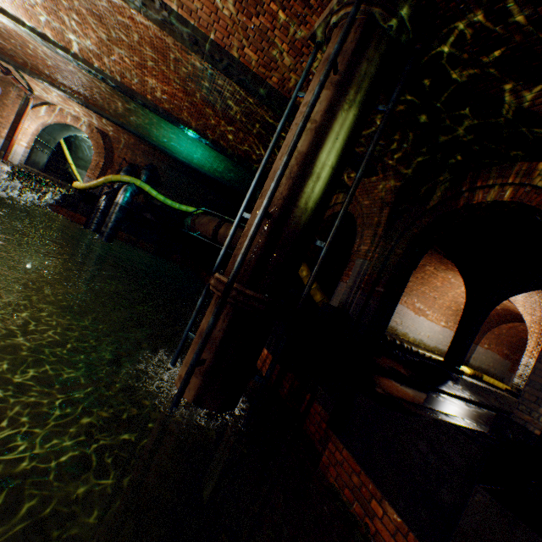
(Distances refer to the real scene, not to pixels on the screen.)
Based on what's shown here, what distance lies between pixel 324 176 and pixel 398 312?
13.5 meters

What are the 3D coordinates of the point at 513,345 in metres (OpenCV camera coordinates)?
(17.39, 5.37, 19.42)

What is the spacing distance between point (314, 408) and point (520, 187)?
549cm

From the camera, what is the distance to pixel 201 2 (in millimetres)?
4609

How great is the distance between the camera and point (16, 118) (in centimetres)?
1542

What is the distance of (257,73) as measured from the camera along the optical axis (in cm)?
553

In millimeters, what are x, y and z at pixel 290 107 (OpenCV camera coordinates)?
(323, -2644, 4395)

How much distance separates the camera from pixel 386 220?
23.6 feet

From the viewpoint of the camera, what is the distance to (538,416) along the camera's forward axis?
362 cm

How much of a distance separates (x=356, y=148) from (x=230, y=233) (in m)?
4.22

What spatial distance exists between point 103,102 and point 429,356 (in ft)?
58.4

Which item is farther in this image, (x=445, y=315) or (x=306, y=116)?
(x=445, y=315)

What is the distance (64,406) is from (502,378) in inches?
1036

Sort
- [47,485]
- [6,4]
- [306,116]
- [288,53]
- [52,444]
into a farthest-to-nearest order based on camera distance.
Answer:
[6,4], [52,444], [47,485], [288,53], [306,116]

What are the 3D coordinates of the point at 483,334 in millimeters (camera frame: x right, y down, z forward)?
(14184, 4202, 18047)

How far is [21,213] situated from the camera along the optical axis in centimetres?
1459

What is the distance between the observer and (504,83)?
3.88 meters

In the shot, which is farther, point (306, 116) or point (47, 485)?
point (47, 485)

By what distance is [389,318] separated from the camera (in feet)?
23.5

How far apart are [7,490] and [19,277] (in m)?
12.3

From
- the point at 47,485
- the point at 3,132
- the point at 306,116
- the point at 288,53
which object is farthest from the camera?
the point at 3,132

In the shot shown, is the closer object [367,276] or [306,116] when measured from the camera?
[306,116]

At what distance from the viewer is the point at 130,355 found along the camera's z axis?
11953 millimetres
